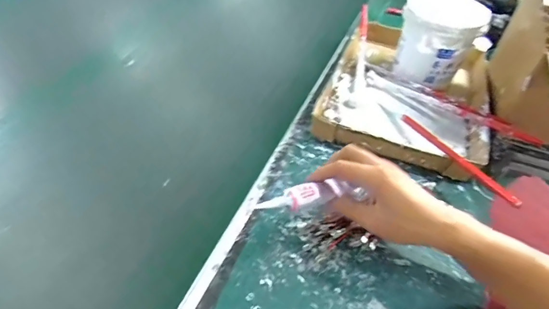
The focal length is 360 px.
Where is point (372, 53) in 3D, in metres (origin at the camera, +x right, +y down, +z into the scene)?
(0.189, -0.195, 0.703)

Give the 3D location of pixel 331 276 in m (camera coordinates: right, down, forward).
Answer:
(0.061, 0.131, 0.392)

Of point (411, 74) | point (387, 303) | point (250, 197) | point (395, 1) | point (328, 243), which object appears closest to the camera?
point (387, 303)

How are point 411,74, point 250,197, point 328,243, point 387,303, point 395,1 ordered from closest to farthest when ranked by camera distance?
point 387,303
point 328,243
point 250,197
point 411,74
point 395,1

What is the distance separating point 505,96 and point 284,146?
1.076 feet

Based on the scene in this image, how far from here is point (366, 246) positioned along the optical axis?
41.2 cm

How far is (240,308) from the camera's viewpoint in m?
0.371

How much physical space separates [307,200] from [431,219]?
11.8cm

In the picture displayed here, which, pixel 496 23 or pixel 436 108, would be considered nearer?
pixel 436 108

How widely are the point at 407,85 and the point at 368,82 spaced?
0.064 meters

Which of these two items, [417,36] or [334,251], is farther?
[417,36]

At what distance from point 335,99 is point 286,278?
0.316 metres

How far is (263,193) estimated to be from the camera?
0.471 m

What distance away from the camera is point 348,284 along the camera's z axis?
38.7 cm

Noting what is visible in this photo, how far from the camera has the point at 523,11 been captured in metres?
0.536

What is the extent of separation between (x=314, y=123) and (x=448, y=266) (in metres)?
0.250

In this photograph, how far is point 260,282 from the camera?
38.9 cm

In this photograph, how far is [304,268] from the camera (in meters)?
0.401

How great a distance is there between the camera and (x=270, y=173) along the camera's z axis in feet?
1.614

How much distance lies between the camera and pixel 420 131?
518mm

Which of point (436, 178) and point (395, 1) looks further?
point (395, 1)

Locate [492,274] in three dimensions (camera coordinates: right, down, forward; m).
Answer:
(0.199, 0.109, 0.333)

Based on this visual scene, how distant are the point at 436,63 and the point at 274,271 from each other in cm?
42.3
